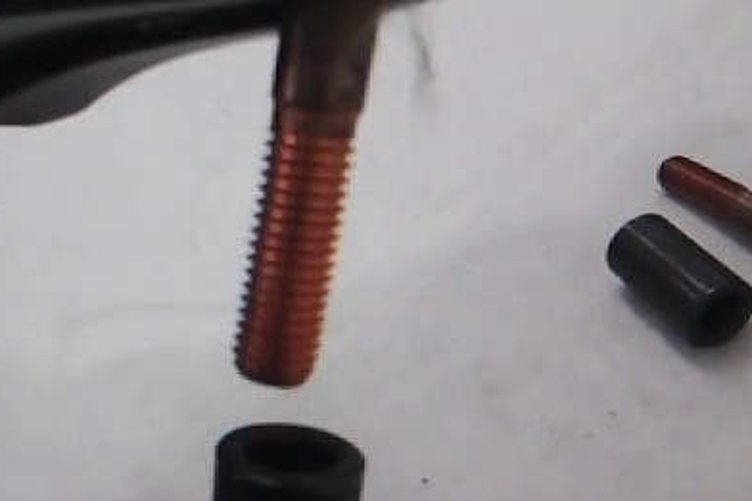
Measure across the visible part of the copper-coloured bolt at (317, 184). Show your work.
True size ≈ 1.0 cm
Edge pixels: (263, 174), (348, 190)
Size in pixels = √((348 - 263)² + (190 - 174)²) = 86 px
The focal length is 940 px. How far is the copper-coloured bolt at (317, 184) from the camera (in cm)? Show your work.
Depth = focal length · true size / size in pixels = 940 · 1.0 / 86 = 10.9 cm
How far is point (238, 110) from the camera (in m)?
0.39
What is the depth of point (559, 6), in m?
0.34
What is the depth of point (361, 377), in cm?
25.9
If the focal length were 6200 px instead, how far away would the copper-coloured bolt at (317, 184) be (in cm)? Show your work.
Depth = focal length · true size / size in pixels = 6200 · 1.0 / 86 = 72.1 cm
